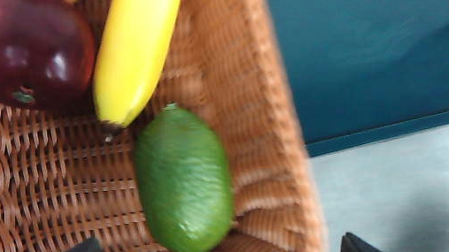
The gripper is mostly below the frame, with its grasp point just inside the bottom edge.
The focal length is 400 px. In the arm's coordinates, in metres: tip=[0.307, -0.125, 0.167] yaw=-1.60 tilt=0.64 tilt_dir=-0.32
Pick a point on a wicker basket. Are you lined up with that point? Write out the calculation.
Wicker basket: at (277, 114)
Going straight down, the gripper lands at: (188, 249)
Error right in the image ≈ 0.048 m
Error up in the image ≈ 0.073 m
Image right, in the arm's axes = (cos(yaw), sin(yaw)) = (cos(-1.60), sin(-1.60)) = (-0.029, -1.000)
Image up, in the arm's axes = (-sin(yaw), cos(yaw)) = (1.000, -0.029)
Move = error right × image right + error up × image up = 0.048 × (-0.029, -1.000) + 0.073 × (1.000, -0.029) = (0.072, -0.050) m
New position = tip + move = (0.307, -0.125) + (0.072, -0.050) = (0.379, -0.175) m
Length of the move = √(0.072² + (-0.050)²) = 0.088 m
Lined up (within 0.02 m)? 0.088 ≥ 0.02, so no
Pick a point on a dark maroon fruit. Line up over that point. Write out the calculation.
Dark maroon fruit: at (30, 49)
Going straight down, the gripper lands at: (188, 249)
Error right in the image ≈ -0.082 m
Error up in the image ≈ 0.095 m
Image right, in the arm's axes = (cos(yaw), sin(yaw)) = (cos(-1.60), sin(-1.60)) = (-0.029, -1.000)
Image up, in the arm's axes = (-sin(yaw), cos(yaw)) = (1.000, -0.029)
Move = error right × image right + error up × image up = -0.082 × (-0.029, -1.000) + 0.095 × (1.000, -0.029) = (0.097, 0.079) m
New position = tip + move = (0.307, -0.125) + (0.097, 0.079) = (0.404, -0.046) m
Length of the move = √(0.097² + 0.079²) = 0.125 m
Lined up already (within 0.02 m)? 0.125 ≥ 0.02, so no
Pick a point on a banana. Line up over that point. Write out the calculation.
Banana: at (140, 25)
Going straight down, the gripper lands at: (188, 249)
Error right in the image ≈ -0.030 m
Error up in the image ≈ 0.123 m
Image right, in the arm's axes = (cos(yaw), sin(yaw)) = (cos(-1.60), sin(-1.60)) = (-0.029, -1.000)
Image up, in the arm's axes = (-sin(yaw), cos(yaw)) = (1.000, -0.029)
Move = error right × image right + error up × image up = -0.030 × (-0.029, -1.000) + 0.123 × (1.000, -0.029) = (0.124, 0.026) m
New position = tip + move = (0.307, -0.125) + (0.124, 0.026) = (0.431, -0.099) m
Length of the move = √(0.124² + 0.026²) = 0.127 m
Lined up already (within 0.02 m)? 0.127 ≥ 0.02, so no
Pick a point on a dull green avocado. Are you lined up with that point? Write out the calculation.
Dull green avocado: at (185, 180)
Going straight down, the gripper lands at: (188, 249)
Error right in the image ≈ -0.004 m
Error up in the image ≈ 0.034 m
Image right, in the arm's axes = (cos(yaw), sin(yaw)) = (cos(-1.60), sin(-1.60)) = (-0.029, -1.000)
Image up, in the arm's axes = (-sin(yaw), cos(yaw)) = (1.000, -0.029)
Move = error right × image right + error up × image up = -0.004 × (-0.029, -1.000) + 0.034 × (1.000, -0.029) = (0.034, 0.003) m
New position = tip + move = (0.307, -0.125) + (0.034, 0.003) = (0.341, -0.122) m
Length of the move = √(0.034² + 0.003²) = 0.034 m
Lined up (within 0.02 m)? 0.034 ≥ 0.02, so no
